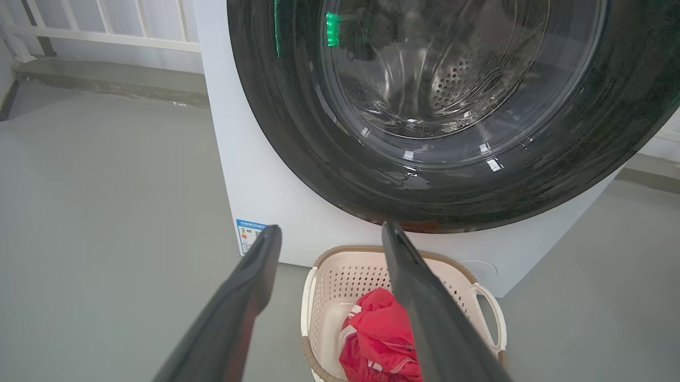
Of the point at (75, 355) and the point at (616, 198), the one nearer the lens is the point at (75, 355).
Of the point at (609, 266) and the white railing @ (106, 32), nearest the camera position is the point at (609, 266).
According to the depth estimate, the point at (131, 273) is 19.0 inches from the camera.
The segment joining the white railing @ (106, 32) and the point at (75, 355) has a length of 45.0 inches.
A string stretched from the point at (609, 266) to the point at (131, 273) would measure 42.8 inches.
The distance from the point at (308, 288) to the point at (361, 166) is 7.3 inches.
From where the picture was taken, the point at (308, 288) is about 14.4 inches away.
